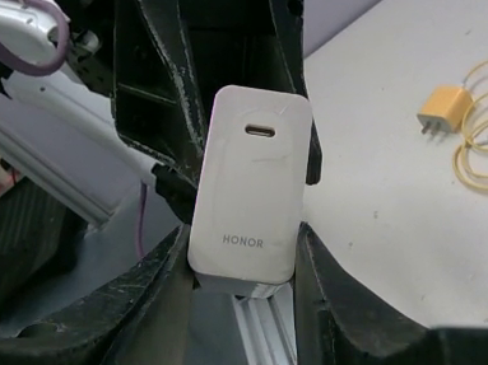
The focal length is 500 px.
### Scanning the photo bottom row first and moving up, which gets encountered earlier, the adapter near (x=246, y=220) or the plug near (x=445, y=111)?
The adapter.

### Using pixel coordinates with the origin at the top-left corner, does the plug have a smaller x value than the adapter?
No.

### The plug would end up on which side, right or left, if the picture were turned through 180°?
Left.

